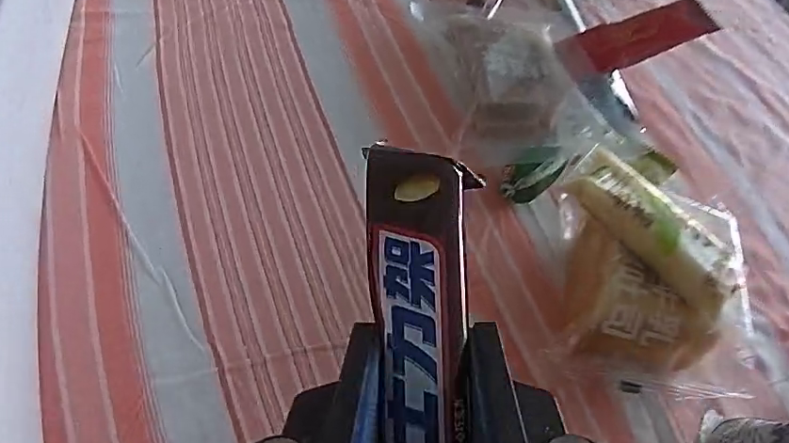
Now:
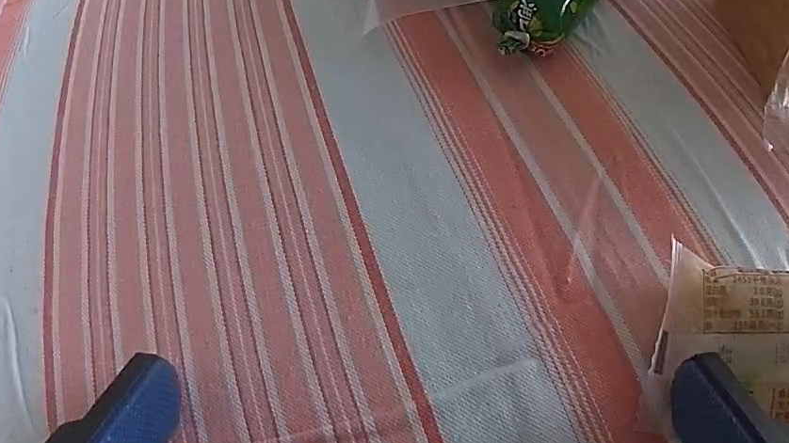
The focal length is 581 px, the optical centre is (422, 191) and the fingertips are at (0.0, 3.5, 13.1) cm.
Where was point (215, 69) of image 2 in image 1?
[285, 163]
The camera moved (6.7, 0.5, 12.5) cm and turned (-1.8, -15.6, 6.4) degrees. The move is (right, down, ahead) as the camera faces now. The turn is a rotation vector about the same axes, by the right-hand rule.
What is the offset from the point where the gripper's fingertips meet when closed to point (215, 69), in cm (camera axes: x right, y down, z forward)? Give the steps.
In image 1: (285, 163)
Lens distortion: small
Corrected for the turn = (285, 163) rotated by (1.8, 15.6, -6.4) degrees = (442, 152)
Parallax in x = 442 − 215 = 227 px
Pixels from centre = 442 − 422 = 20 px
Depth = (focal length × move right − pixels from centre × move ahead) / parallax = (581 × 6.7 − 20 × 12.5) / 227 = (3892.7 − 250) / 227 = 3642.7 / 227 = 16.0 cm
Right of the camera ≈ -6.1 cm
Down from the camera ≈ -3.6 cm
From the fingertips = (right, down, depth) − fingertips = (-6.1, -3.6, 16.0) − (0.0, 3.5, 13.1) = (-6.1, -7.1, 2.9) cm
Between the fingers? no
